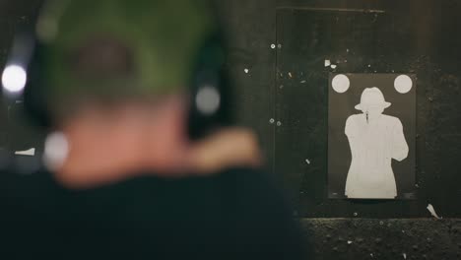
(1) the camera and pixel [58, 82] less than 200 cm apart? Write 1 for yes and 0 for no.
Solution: 1
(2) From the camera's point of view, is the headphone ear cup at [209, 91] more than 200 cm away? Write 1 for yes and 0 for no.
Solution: 0
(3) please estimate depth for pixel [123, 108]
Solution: Seen from the camera, pixel [123, 108] lies at a depth of 87.9 cm.
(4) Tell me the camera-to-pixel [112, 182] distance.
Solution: The z-distance from the camera to pixel [112, 182] is 87.5 cm.
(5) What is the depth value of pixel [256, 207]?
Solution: Pixel [256, 207] appears at a camera distance of 88.4 cm.
